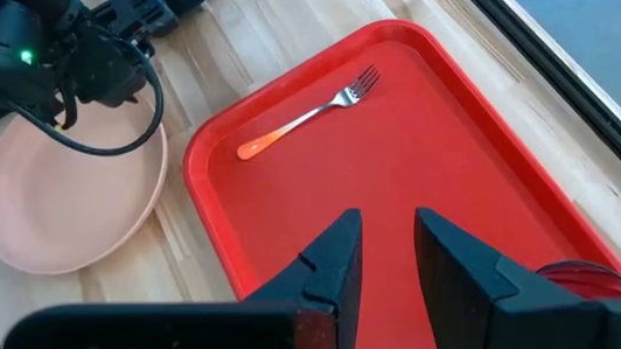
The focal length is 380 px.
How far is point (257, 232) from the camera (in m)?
0.448
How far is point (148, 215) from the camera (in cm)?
47.4
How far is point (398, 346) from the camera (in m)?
0.393
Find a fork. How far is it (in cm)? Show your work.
Location: (350, 95)
Edge pixels: (242, 158), (379, 75)
Size in pixels = √((379 - 242)² + (158 - 75)²) = 160 px
Actual size ≈ 20.2 cm
Distance from the camera = focal length × actual size / size in pixels = 380 × 20.2 / 160 = 48.0 cm
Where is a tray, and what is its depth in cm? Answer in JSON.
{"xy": [404, 152], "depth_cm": 45.5}
